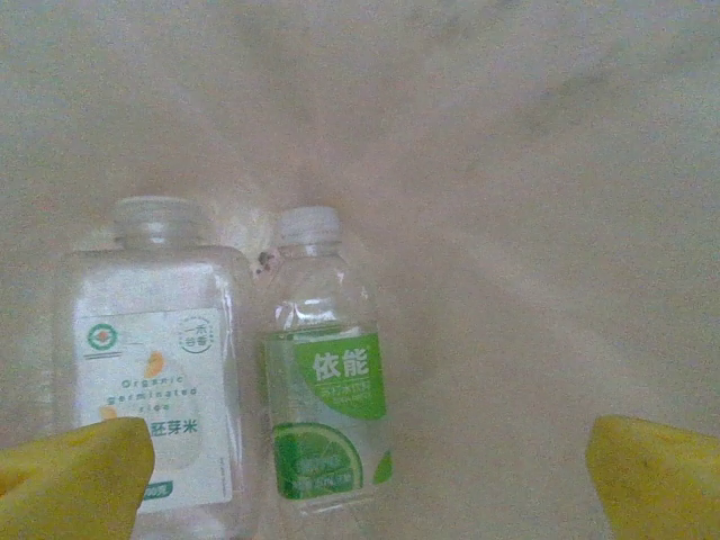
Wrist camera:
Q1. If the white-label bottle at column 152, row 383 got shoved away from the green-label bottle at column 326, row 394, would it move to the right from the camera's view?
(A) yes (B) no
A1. (B)

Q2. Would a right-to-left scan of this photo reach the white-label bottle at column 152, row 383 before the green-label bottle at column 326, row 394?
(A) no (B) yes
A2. (A)

